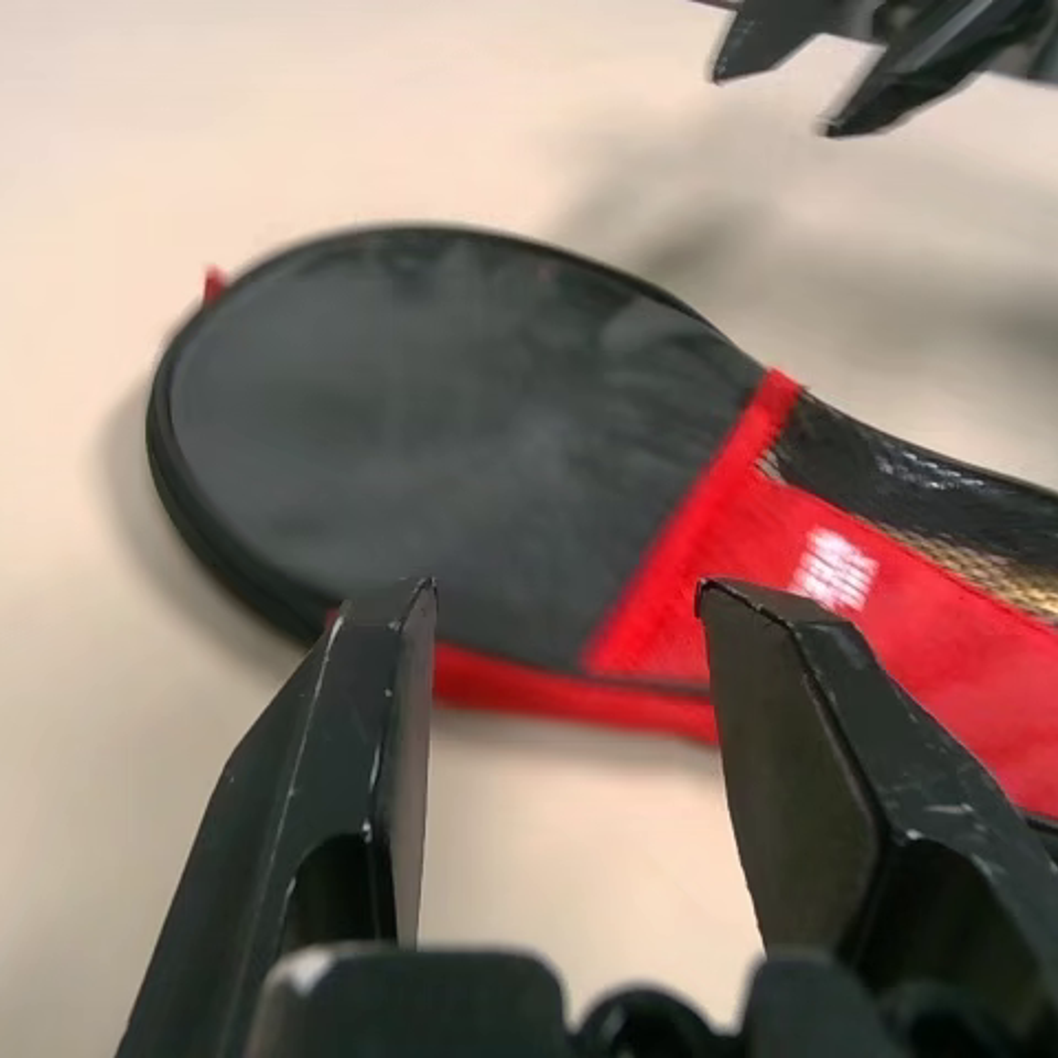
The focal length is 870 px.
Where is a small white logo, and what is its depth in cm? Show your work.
Position in the image: (834, 574)
Endpoints: (801, 559), (871, 586)
Apparent size = √((871 - 801)² + (586 - 559)²) = 75 px
Actual size ≈ 1.7 cm
Distance from the camera = focal length · actual size / apparent size = 870 · 1.7 / 75 = 19.7 cm
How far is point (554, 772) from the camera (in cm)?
18.8
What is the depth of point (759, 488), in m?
0.231
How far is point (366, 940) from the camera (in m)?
0.065
